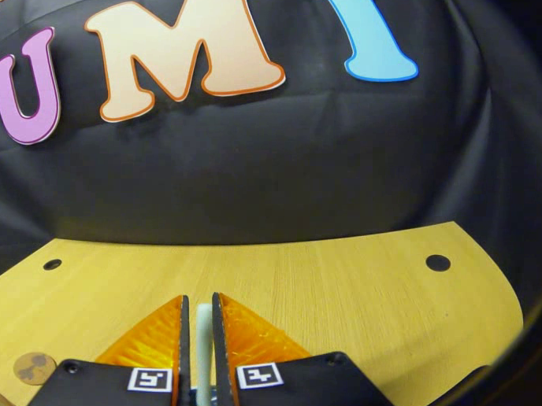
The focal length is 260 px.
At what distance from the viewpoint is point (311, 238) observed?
533 millimetres

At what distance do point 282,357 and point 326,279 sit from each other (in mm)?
341

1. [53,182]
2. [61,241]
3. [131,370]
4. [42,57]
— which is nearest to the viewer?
[131,370]

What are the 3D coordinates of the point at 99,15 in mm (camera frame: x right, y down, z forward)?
(-300, -436, 276)

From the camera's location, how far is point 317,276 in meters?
0.413

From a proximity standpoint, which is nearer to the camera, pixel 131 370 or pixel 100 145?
pixel 131 370

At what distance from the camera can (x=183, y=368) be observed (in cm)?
7.0

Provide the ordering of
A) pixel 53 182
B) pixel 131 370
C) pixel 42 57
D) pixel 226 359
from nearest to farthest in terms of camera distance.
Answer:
pixel 131 370, pixel 226 359, pixel 42 57, pixel 53 182

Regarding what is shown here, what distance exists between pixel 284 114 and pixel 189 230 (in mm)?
331

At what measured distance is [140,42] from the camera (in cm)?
32.8

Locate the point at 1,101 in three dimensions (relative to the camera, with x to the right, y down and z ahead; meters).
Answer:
(-0.590, -0.271, 0.272)

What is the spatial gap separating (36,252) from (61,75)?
1.816 feet

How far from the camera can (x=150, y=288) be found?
387 millimetres

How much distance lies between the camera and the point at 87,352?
0.738ft

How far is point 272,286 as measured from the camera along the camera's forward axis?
15.68 inches

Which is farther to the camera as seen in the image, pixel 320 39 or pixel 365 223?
pixel 365 223

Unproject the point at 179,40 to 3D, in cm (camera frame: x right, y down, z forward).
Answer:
(-13.8, -32.9, 33.8)

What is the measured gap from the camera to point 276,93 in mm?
397

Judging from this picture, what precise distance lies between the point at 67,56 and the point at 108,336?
617mm

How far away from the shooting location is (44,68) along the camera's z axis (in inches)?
11.66

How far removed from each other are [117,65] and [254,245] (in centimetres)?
50.2

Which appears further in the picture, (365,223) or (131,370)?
(365,223)

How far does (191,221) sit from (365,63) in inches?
19.69
